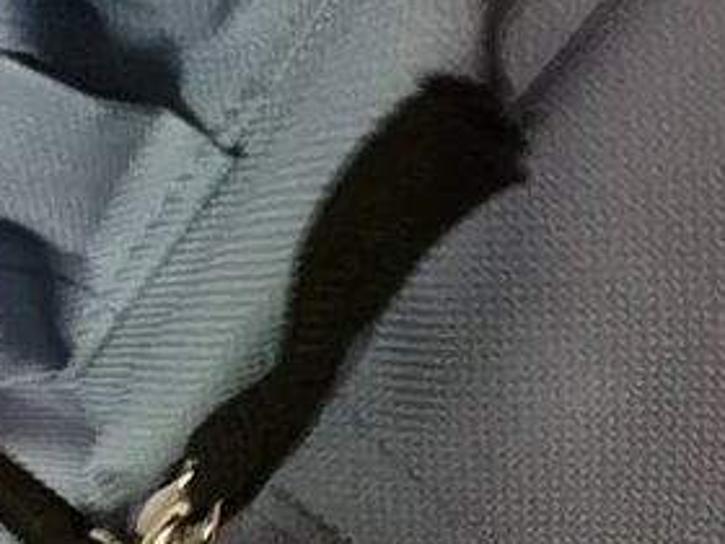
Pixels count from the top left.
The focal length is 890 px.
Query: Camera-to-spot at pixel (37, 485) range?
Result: Approximately 110mm.
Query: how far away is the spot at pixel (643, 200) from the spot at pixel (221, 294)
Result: About 48mm, straight-line.
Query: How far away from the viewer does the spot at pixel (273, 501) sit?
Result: The depth is 105mm.
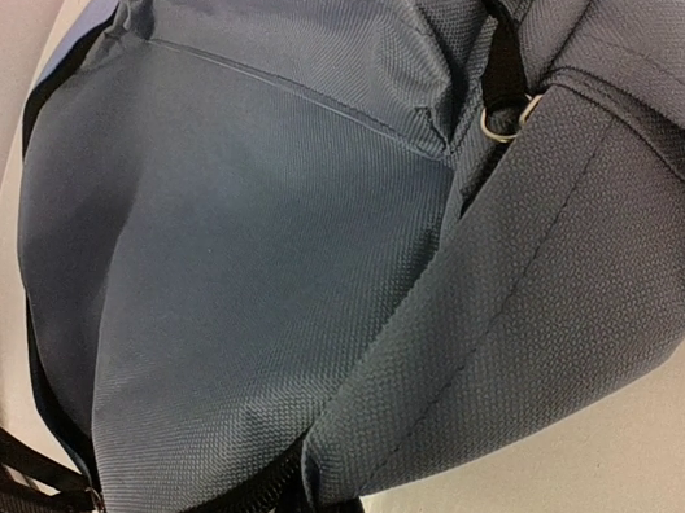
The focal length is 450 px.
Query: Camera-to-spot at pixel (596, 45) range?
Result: Approximately 81mm.
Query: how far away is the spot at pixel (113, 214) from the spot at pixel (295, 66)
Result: About 112mm, straight-line.
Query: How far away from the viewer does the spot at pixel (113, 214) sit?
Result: The depth is 192mm.
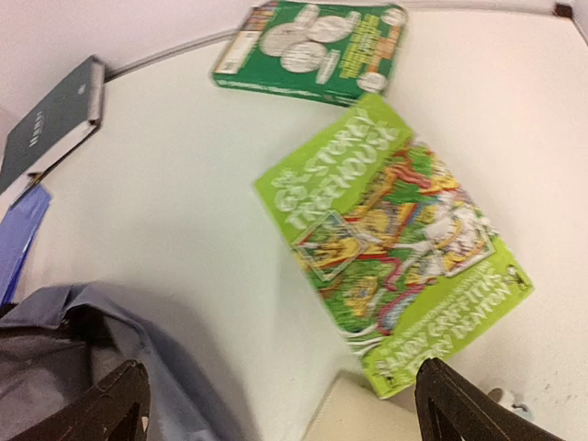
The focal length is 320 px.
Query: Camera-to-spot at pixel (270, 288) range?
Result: Approximately 256mm.
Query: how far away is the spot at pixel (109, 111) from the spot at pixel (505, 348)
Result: About 552mm, straight-line.
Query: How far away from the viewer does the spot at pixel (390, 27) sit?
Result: The depth is 267mm.
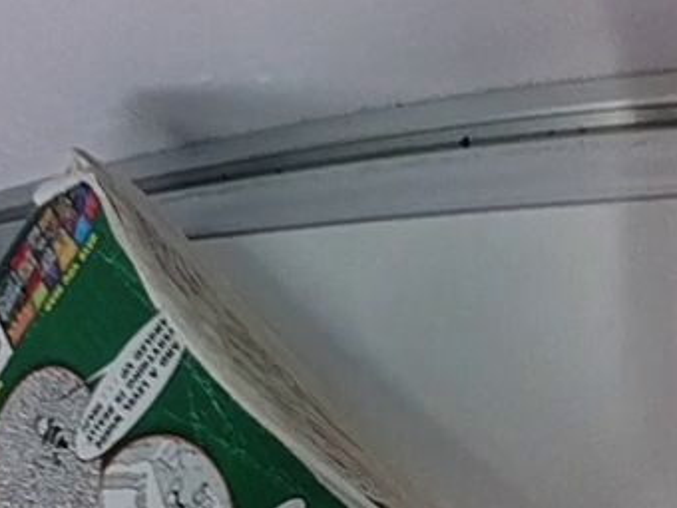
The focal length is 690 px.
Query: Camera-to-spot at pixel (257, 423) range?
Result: Approximately 131mm.
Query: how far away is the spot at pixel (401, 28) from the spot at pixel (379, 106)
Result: About 34mm, straight-line.
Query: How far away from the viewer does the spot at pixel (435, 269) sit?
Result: The depth is 162mm.
